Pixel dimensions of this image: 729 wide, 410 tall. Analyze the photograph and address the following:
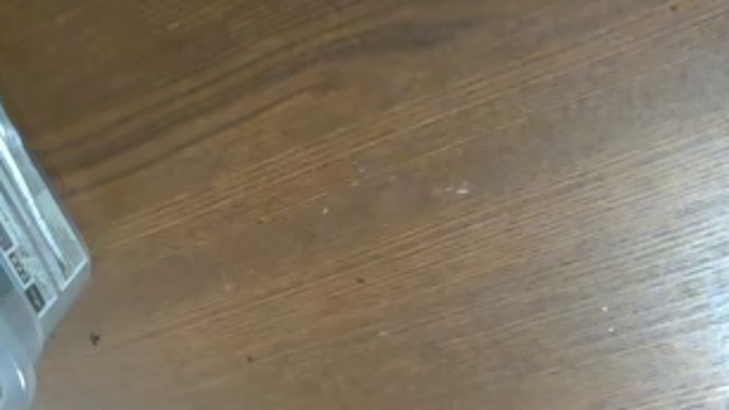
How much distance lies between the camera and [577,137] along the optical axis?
31.0cm

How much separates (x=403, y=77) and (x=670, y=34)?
0.324 ft

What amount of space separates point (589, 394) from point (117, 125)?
23.2 centimetres

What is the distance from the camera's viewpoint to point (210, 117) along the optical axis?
0.31 meters

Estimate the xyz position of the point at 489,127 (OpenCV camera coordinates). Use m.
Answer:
(0.048, -0.030, 0.309)

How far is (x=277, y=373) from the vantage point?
1.137ft

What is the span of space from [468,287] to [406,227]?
3.7 cm

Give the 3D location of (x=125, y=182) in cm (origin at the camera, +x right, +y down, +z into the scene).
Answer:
(-10.1, -1.0, 31.8)

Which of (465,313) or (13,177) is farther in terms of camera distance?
(465,313)

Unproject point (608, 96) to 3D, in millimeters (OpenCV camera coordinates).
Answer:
(92, -41, 304)

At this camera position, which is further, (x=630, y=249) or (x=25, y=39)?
(x=630, y=249)

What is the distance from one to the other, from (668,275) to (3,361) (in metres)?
0.26

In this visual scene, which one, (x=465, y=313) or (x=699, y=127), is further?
(x=465, y=313)

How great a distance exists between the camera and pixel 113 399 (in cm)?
35.3

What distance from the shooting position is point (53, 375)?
34.9 cm

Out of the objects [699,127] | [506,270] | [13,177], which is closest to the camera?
[13,177]

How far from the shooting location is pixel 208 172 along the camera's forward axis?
31.6 centimetres

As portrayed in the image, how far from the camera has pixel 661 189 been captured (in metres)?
0.32

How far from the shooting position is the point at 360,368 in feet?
1.13

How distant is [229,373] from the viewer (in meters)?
0.35

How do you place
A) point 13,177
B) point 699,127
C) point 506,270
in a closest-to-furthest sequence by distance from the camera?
point 13,177 → point 699,127 → point 506,270

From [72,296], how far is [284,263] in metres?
0.09

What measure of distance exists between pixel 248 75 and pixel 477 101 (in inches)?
3.54
